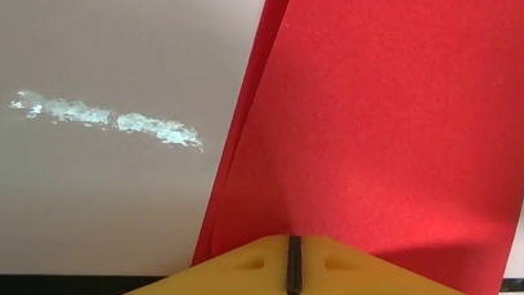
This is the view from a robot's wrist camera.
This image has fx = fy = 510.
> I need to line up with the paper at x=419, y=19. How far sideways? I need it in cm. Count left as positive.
-2.8
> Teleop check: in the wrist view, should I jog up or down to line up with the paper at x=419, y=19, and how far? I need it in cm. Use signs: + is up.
+3.3
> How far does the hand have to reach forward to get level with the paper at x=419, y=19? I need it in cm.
3.8
